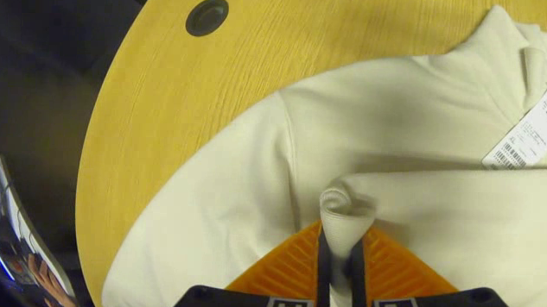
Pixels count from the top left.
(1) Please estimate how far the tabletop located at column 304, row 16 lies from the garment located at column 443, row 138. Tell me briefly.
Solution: Looks like 18.9 cm.
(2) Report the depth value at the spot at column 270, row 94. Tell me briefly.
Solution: 24.8 cm from the camera.
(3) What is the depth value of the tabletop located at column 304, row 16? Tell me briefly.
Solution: The tabletop located at column 304, row 16 sits about 24.8 cm away.
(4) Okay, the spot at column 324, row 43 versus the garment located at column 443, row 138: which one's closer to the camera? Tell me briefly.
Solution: I'd say the garment located at column 443, row 138.
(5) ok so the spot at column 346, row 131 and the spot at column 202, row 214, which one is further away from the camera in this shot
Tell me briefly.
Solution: I think the spot at column 202, row 214.
